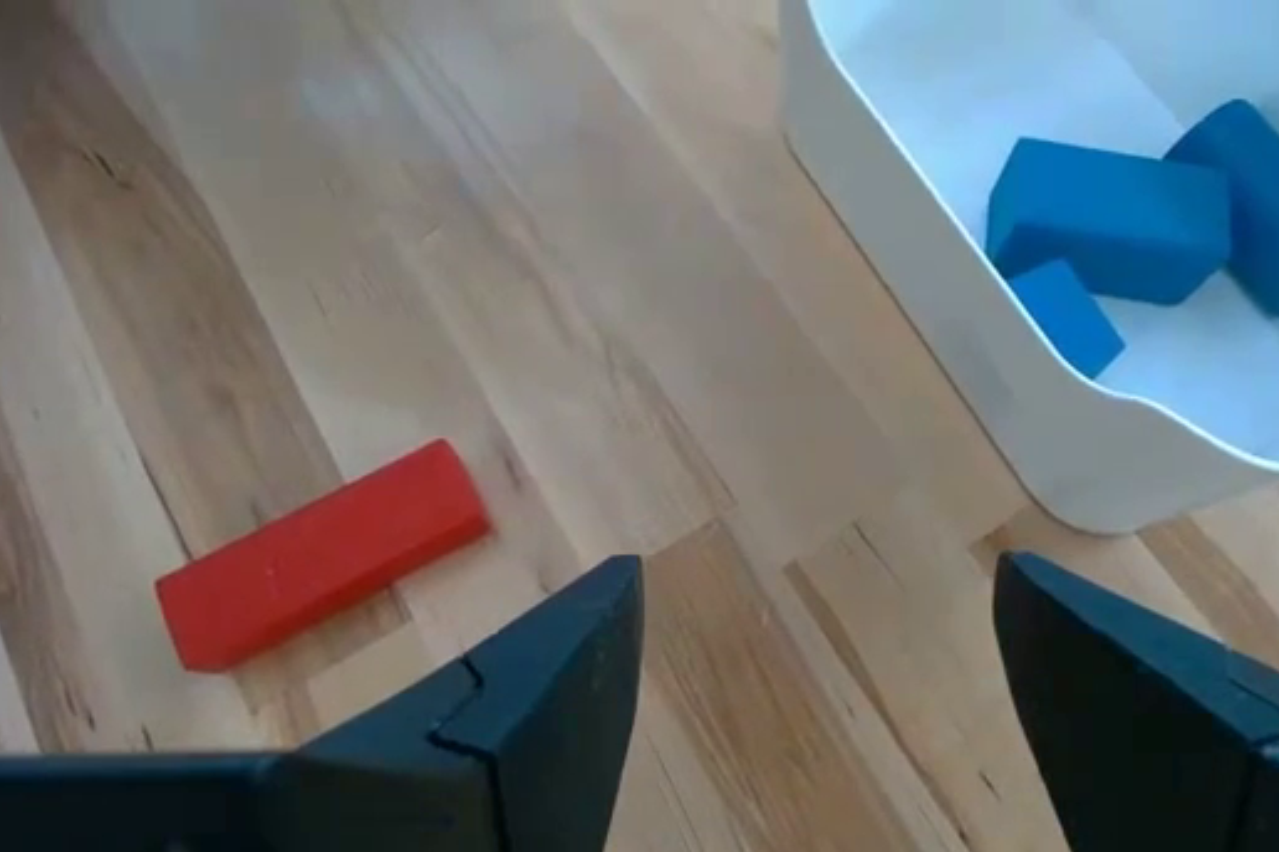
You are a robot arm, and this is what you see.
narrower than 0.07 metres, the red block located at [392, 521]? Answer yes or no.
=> yes
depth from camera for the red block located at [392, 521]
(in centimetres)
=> Maybe 20.4 centimetres.
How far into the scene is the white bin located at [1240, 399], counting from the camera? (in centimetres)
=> Looks like 24.1 centimetres.
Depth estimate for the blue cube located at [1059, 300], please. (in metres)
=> Around 0.216 metres.
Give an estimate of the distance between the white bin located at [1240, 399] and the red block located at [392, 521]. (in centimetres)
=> They're about 24.4 centimetres apart.
